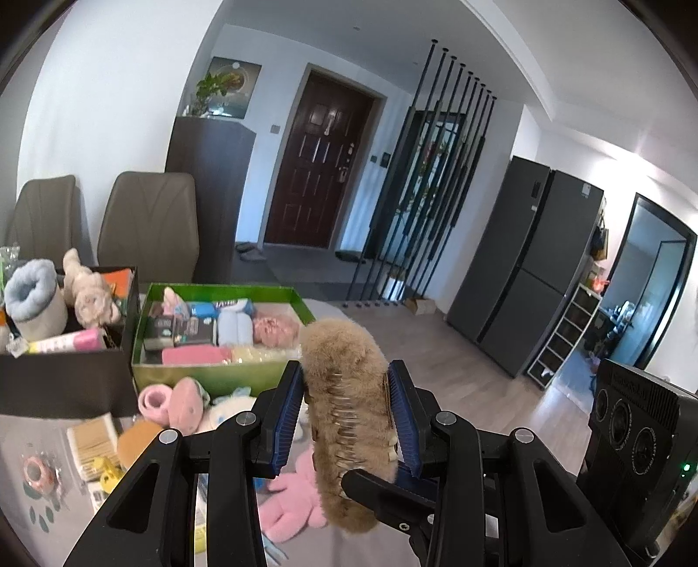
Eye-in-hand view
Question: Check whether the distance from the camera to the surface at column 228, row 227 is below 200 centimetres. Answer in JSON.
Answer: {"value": true}

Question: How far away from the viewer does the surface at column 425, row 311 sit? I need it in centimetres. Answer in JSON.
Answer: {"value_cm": 238.7}

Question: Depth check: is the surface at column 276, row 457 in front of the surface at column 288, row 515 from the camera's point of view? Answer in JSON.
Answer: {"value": true}

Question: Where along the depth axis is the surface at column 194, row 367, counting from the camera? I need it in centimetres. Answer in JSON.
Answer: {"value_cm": 24.7}

